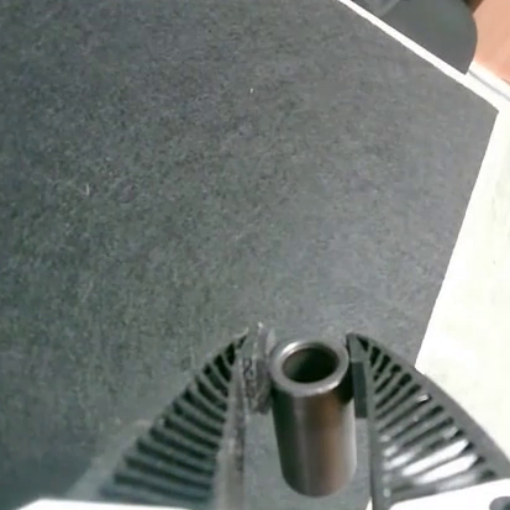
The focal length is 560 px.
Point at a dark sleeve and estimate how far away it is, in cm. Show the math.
Position in the image: (313, 420)
Edges: (274, 421), (355, 414)
Apparent size = √((355 - 274)² + (421 - 414)²) = 81 px
True size ≈ 1.8 cm
Distance from the camera = focal length × true size / apparent size = 560 × 1.8 / 81 = 12.4 cm
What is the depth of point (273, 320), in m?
0.260
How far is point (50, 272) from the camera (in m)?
0.232
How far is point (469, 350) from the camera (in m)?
1.073
